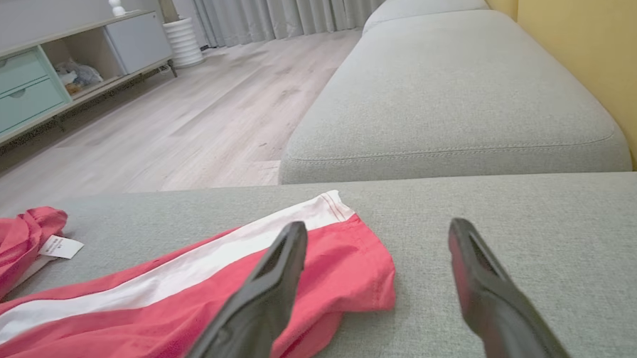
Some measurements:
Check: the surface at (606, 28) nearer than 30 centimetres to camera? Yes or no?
No.

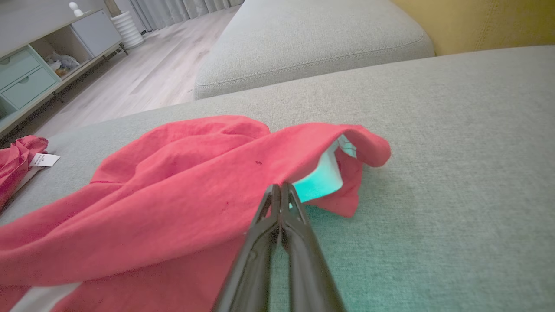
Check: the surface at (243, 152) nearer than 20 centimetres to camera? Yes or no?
Yes.

